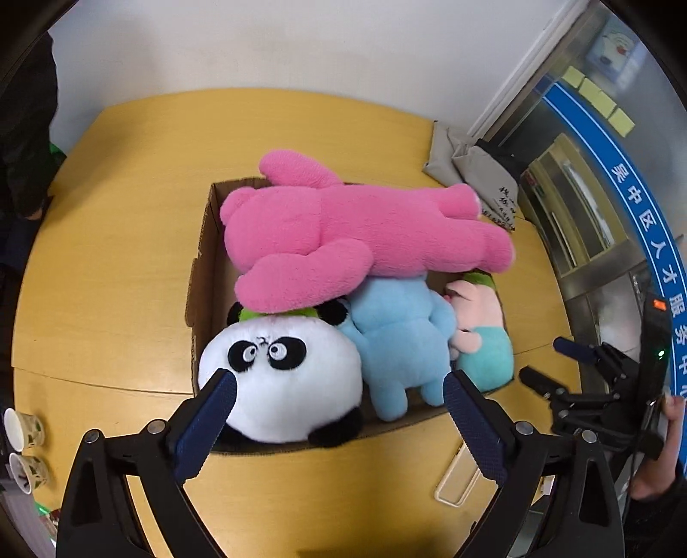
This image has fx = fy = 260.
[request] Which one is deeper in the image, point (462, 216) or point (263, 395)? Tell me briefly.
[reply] Farther: point (462, 216)
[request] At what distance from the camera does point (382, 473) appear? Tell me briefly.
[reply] Somewhere near 0.320 m.
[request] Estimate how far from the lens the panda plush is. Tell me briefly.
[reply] Roughly 0.207 m from the viewpoint.
